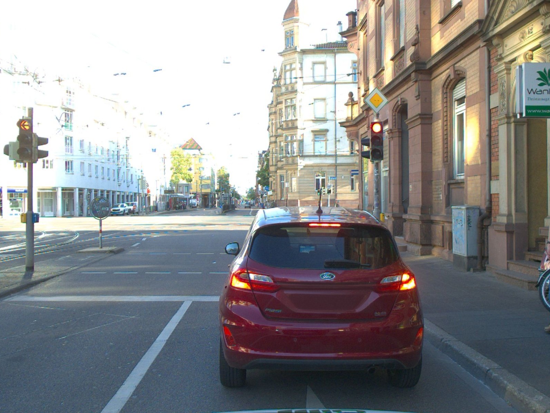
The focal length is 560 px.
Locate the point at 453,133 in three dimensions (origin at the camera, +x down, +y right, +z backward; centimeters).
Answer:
(-171, 439, -1348)

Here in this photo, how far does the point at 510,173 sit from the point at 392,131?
743 cm

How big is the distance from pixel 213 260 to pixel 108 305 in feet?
21.0

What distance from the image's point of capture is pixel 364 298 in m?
4.15

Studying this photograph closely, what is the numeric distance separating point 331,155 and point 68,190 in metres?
36.5

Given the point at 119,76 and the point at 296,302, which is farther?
the point at 119,76

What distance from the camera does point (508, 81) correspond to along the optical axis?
1004 centimetres

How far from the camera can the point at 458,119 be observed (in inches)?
529

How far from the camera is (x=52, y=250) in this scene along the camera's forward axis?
56.8 ft

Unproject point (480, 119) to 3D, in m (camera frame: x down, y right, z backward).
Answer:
(-1.74, 4.29, -11.45)

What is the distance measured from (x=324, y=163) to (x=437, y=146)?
48.5 metres

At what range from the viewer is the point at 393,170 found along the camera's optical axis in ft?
57.5

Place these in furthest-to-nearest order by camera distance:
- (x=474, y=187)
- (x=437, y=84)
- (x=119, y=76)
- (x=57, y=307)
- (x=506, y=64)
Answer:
(x=119, y=76) > (x=437, y=84) > (x=474, y=187) > (x=506, y=64) > (x=57, y=307)

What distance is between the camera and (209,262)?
14.3 metres

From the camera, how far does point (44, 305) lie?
834cm

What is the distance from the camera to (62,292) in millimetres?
9496

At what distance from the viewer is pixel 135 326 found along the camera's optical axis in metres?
6.91

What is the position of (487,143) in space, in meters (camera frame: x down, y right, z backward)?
(-1.21, 4.29, -11.08)

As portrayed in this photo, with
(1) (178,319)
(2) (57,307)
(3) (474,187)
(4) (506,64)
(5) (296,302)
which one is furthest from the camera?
(3) (474,187)

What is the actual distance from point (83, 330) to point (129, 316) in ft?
3.11

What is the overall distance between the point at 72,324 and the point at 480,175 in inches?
331

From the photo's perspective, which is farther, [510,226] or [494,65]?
[494,65]

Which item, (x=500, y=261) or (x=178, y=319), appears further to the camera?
(x=500, y=261)
